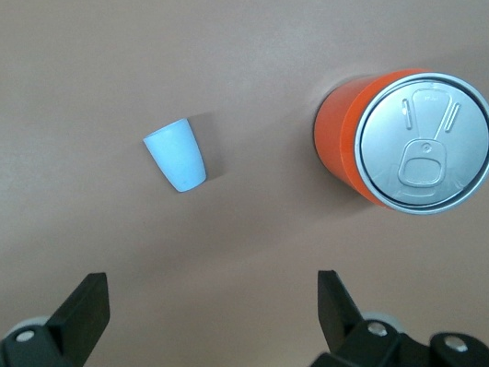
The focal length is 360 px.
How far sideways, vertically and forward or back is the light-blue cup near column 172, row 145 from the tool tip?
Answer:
87 mm to the left, 16 mm up, 404 mm forward
